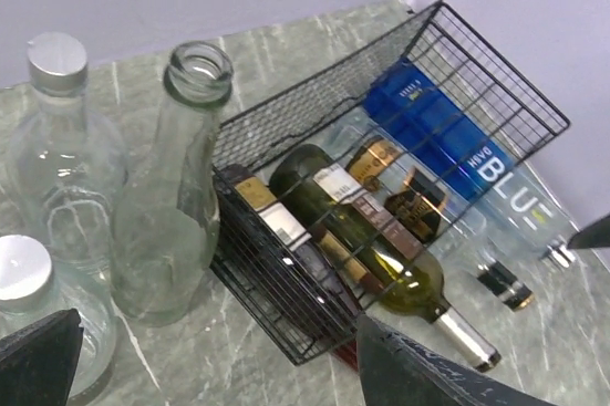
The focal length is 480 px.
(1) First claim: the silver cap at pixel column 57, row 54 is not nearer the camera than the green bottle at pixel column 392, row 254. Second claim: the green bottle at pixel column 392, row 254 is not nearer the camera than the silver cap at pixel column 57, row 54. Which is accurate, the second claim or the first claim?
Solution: the second claim
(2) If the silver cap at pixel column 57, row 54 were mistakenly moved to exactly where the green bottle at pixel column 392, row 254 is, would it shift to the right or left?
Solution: right
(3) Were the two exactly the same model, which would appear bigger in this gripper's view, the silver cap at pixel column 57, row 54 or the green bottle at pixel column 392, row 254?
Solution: the silver cap
